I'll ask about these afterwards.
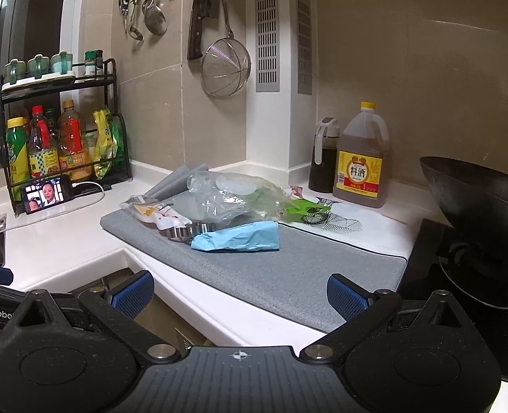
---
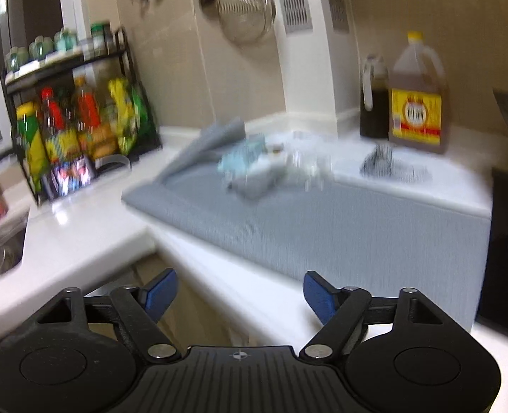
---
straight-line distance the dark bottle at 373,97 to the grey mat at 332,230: 39.0 cm
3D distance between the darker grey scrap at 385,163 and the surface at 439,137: 18.2 cm
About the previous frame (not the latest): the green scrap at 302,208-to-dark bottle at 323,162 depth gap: 16.1 cm
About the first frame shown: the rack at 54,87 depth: 57.7 cm
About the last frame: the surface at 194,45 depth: 47.0 cm
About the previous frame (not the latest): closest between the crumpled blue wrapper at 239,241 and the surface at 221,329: the surface at 221,329
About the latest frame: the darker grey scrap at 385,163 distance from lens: 40.9 cm
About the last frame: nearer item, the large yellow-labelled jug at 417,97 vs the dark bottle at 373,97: the large yellow-labelled jug
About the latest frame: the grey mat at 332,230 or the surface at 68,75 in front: the grey mat at 332,230
